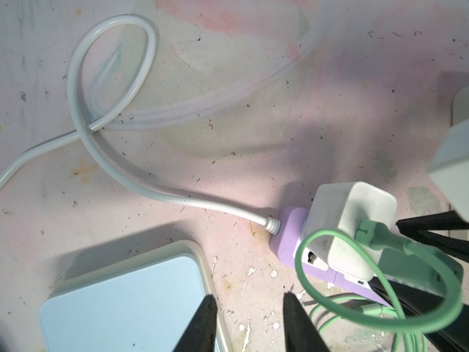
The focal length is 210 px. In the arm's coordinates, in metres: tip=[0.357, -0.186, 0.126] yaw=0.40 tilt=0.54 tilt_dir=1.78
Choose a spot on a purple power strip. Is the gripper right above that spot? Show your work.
Purple power strip: pixel (292, 216)
Where the gripper would land: (236, 239)
Error right in the picture ≈ 0.050 m
Error up in the picture ≈ 0.022 m
Picture right, in the arm's axes = (cos(yaw), sin(yaw)) = (cos(0.40), sin(0.40)) = (0.921, 0.389)
Picture up, in the arm's axes = (-sin(yaw), cos(yaw)) = (-0.389, 0.921)
Move = error right × picture right + error up × picture up = 0.050 × (0.921, 0.389) + 0.022 × (-0.389, 0.921) = (0.037, 0.040) m
Goal = tip + move = (0.357, -0.186) + (0.037, 0.040) = (0.394, -0.146) m
Distance to move = √(0.037² + 0.040²) = 0.054 m
Lined up (within 0.02 m)? 0.054 ≥ 0.02, so no
